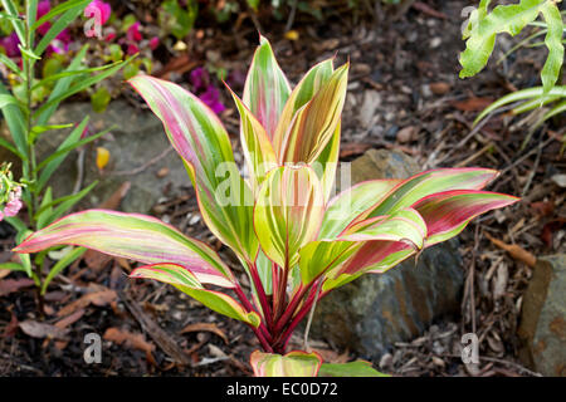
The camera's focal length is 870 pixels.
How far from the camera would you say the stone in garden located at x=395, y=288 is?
approximately 46 inches
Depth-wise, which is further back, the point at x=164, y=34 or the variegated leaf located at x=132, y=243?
the point at x=164, y=34
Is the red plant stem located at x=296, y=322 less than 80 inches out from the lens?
yes
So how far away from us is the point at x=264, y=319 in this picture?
approximately 41 inches
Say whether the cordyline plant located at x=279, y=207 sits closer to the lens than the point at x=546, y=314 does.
yes
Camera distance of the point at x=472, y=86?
approximately 58 inches
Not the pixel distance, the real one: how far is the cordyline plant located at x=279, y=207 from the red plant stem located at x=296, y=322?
approximately 7 inches
